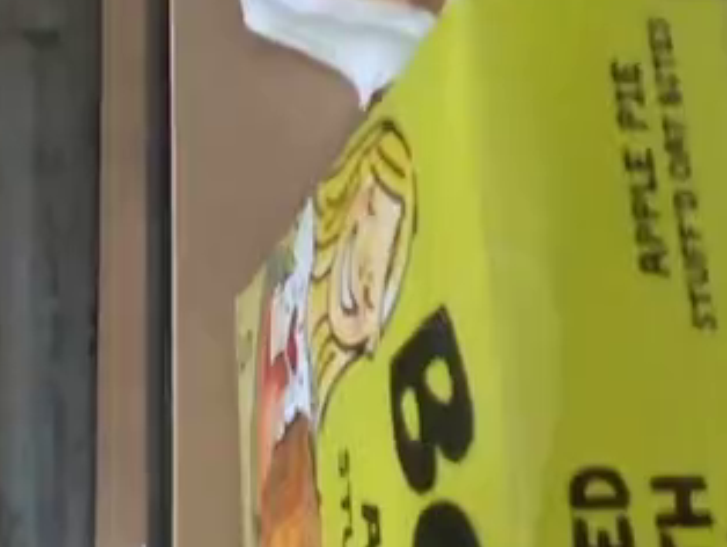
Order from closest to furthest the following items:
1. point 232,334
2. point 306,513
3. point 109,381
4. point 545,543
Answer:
point 545,543 < point 306,513 < point 232,334 < point 109,381

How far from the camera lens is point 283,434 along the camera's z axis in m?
0.250

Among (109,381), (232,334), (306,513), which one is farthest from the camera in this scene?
(109,381)

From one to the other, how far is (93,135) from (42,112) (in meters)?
0.043

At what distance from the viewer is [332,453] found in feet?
0.712

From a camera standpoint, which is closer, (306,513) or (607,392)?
(607,392)

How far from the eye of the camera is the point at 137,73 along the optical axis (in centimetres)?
104.9

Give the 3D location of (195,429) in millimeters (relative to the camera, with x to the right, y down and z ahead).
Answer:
(-36, 34, 303)

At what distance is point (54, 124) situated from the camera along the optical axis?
108.6 cm

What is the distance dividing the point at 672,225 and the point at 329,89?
17.7 cm

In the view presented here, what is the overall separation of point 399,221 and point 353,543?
4.9cm

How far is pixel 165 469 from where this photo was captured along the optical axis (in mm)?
318

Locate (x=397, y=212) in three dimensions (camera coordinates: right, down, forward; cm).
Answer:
(0.5, -0.8, 19.0)

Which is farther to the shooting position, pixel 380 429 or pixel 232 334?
pixel 232 334

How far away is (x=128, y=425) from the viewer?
3.161ft

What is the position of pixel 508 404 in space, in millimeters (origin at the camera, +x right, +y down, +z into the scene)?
(16, 15, 157)

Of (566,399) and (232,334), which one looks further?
(232,334)

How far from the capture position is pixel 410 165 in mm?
185

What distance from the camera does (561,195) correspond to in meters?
0.165

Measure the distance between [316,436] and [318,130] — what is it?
0.119 meters

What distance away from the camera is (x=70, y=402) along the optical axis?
102.3 cm

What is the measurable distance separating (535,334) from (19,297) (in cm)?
92.1
